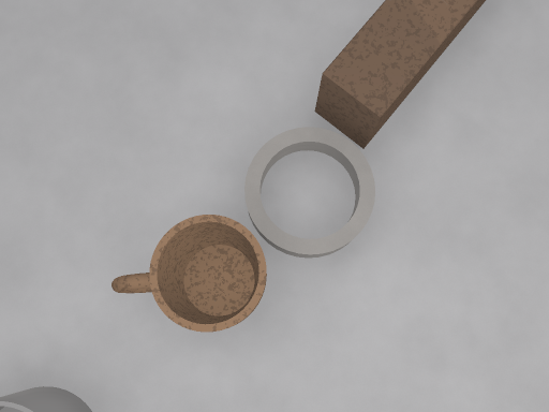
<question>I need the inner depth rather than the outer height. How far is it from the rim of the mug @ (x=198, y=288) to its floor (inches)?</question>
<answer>3</answer>
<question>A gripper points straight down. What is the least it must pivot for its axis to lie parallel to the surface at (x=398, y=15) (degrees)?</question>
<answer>90</answer>
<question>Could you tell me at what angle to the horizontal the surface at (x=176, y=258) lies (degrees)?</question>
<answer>86</answer>
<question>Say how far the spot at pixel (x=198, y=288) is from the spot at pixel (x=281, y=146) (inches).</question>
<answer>5</answer>
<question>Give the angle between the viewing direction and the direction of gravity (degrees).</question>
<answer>11</answer>
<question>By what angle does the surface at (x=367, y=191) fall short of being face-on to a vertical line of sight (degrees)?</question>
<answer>0</answer>
